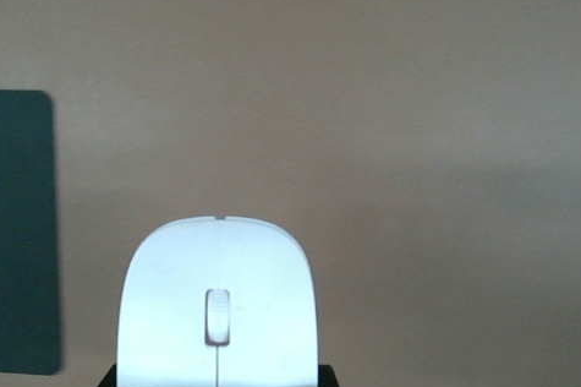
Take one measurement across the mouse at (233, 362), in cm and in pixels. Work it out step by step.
Real span ≈ 5.5 cm
Edges: (116, 365), (317, 361)
Span in the image = √((317 − 116)² + (365 − 361)²) = 201 px
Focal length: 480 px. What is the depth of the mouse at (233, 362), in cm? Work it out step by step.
Depth = focal length × real span ÷ span in the image = 480 × 5.5 ÷ 201 = 13.1 cm
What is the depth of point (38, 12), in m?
0.319
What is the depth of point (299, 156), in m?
0.326
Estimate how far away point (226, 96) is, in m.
0.322
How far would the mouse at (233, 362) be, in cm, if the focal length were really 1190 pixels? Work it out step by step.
Depth = focal length × real span ÷ span in the image = 1190 × 5.5 ÷ 201 = 32.6 cm
